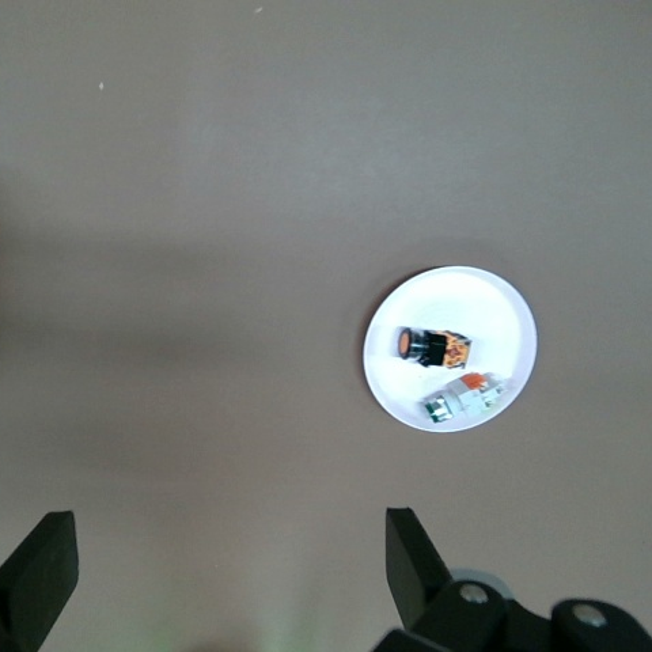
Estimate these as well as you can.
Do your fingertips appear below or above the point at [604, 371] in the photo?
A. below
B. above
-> A
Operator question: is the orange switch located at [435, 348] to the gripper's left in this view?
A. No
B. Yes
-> A
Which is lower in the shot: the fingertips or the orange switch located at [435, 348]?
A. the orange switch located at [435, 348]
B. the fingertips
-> B
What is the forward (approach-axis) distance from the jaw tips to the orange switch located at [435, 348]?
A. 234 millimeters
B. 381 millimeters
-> B
